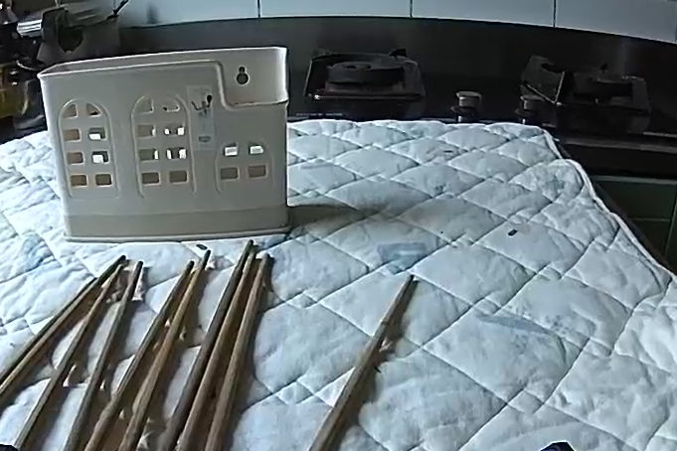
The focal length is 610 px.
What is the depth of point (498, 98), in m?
1.058
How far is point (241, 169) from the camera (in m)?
0.474
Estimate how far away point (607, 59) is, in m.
1.183
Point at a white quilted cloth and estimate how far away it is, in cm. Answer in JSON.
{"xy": [528, 398], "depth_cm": 30.6}
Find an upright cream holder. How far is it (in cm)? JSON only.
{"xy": [170, 145], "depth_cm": 46.0}
